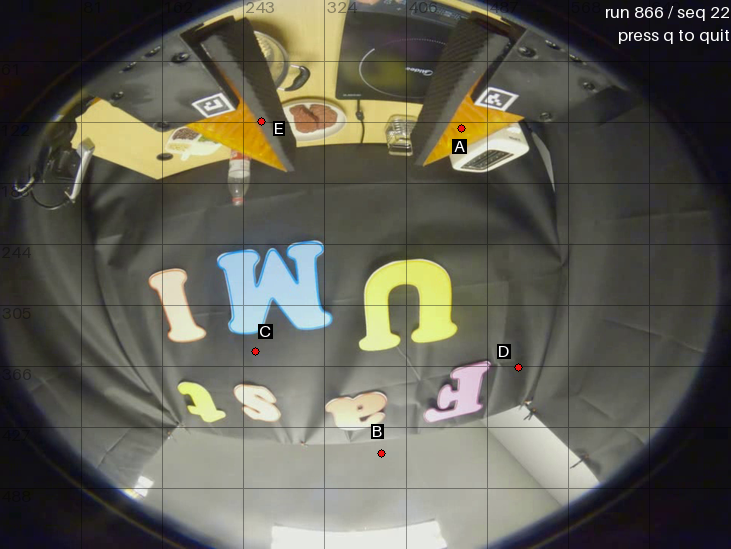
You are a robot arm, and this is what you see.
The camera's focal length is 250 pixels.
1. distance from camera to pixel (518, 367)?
roughly 0.943m
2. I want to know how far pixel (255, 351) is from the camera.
roughly 0.806m
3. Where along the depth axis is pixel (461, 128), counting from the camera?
roughly 0.091m
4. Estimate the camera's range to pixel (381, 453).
roughly 1.760m
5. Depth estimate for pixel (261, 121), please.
roughly 0.079m
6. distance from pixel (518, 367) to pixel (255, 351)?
roughly 1.191m
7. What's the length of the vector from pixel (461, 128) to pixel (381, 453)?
roughly 2.659m
